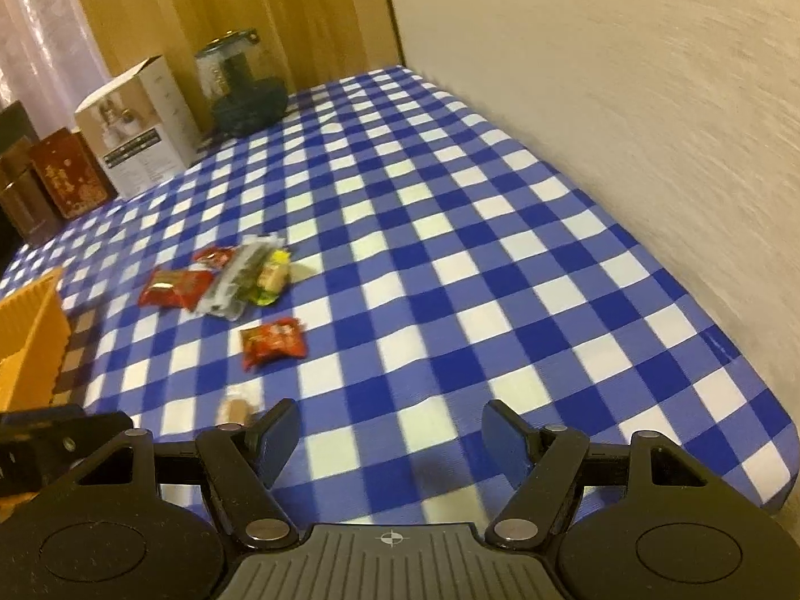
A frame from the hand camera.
[request] To centre the biscuit packet seen at [235, 410], which direction would be counterproductive to pan, left or right?
[reply] right
[request] Sliding the biscuit packet seen at [235, 410] straight sideways out of the frame, which way is the longer trip, left or right?
[reply] right
